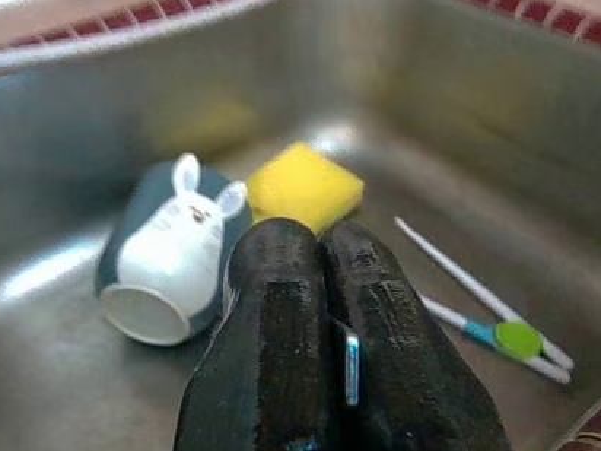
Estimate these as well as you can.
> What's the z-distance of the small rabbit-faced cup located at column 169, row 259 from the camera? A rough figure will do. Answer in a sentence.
From the viewpoint of this photo, the small rabbit-faced cup located at column 169, row 259 is 13 inches away.
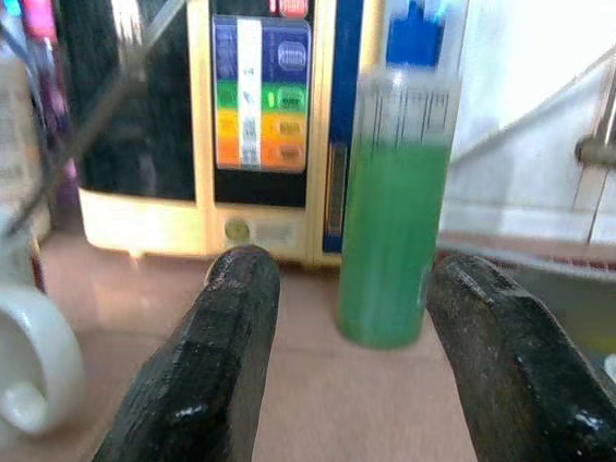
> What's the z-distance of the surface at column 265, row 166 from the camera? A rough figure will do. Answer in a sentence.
From the viewpoint of this photo, the surface at column 265, row 166 is 13 inches away.
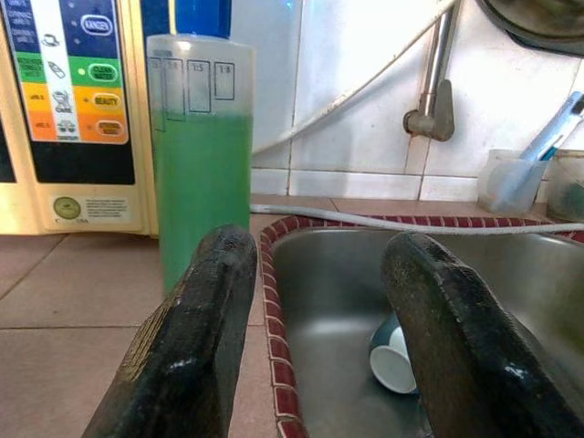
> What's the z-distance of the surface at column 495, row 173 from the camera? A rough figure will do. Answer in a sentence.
From the viewpoint of this photo, the surface at column 495, row 173 is 19 inches away.
